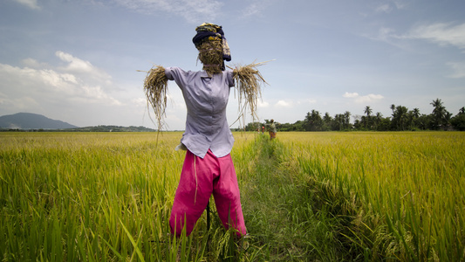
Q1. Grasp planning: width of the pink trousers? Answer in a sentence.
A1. I'd say 0.60 m.

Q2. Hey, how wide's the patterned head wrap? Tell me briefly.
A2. About 0.25 m.

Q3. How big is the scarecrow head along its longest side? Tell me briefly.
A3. Looks like 0.41 m.

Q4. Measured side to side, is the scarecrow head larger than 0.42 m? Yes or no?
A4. No.

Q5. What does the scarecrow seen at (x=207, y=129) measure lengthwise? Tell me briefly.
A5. Maybe 1.61 m.

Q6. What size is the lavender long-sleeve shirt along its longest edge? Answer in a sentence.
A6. It's about 0.67 m long.

